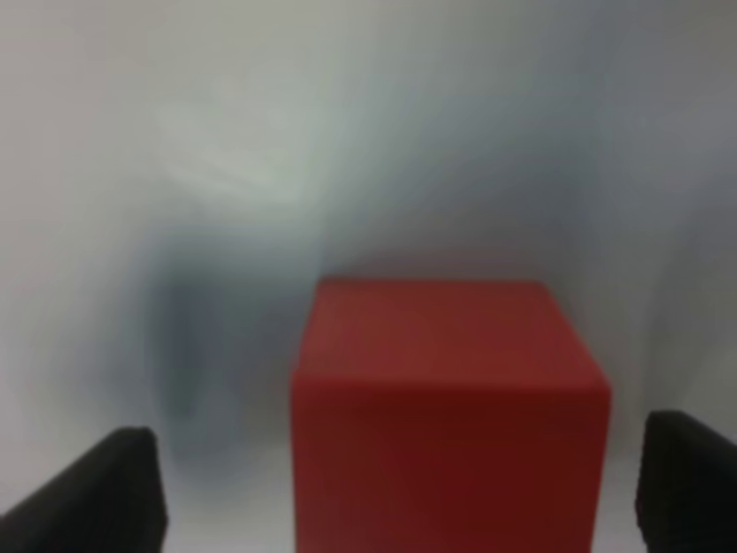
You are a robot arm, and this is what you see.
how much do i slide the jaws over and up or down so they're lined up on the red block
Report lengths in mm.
7 millimeters right, 25 millimeters up
